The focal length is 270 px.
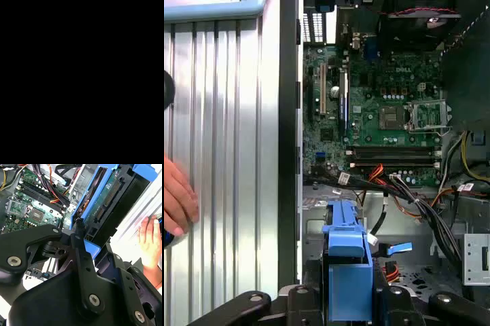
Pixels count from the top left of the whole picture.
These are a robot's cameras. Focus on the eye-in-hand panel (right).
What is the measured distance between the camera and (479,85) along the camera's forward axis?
0.359m

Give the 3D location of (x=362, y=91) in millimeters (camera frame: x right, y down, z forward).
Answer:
(61, -123, 465)

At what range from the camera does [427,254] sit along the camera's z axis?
0.471 meters

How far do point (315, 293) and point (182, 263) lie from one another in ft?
1.509

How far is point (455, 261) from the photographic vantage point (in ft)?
1.126

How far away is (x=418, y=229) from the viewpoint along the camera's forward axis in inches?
18.61

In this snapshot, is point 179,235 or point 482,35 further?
point 179,235

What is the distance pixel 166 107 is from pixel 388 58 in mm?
402

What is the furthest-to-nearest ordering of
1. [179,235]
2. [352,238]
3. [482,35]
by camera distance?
[179,235]
[482,35]
[352,238]

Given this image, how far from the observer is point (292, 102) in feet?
1.009

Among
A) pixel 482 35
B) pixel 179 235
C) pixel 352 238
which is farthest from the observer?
pixel 179 235

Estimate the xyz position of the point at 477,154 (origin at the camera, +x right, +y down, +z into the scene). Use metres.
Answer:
(0.264, -0.015, 0.471)

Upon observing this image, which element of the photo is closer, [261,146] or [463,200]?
[463,200]

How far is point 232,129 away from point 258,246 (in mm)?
212

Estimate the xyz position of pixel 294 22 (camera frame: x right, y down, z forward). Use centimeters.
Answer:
(-3.7, -16.2, 30.9)

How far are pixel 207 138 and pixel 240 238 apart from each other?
18.8 cm

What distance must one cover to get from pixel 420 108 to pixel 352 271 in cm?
39.4

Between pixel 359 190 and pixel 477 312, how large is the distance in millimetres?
314

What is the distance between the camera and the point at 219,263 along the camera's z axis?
47.4cm

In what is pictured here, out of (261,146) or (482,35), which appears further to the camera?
(261,146)

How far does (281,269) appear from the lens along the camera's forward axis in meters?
0.301

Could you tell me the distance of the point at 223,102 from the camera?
0.483 metres

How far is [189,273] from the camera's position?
18.66 inches
